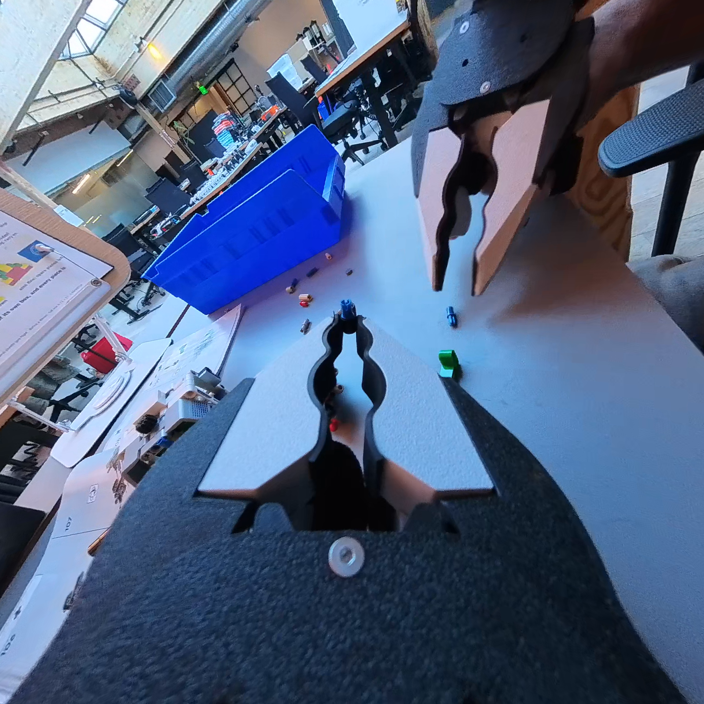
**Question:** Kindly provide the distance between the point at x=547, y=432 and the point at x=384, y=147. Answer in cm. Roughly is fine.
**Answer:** Somewhere around 359 centimeters.

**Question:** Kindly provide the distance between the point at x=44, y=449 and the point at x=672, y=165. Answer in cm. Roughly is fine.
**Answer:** Somewhere around 388 centimeters.

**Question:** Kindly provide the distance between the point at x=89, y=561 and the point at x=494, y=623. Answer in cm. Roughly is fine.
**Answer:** Somewhere around 35 centimeters.

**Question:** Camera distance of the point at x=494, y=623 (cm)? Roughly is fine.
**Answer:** It's 4 centimeters away.

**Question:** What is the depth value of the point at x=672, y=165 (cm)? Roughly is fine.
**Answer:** Somewhere near 44 centimeters.

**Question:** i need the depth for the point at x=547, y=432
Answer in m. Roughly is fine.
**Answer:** Looks like 0.14 meters.

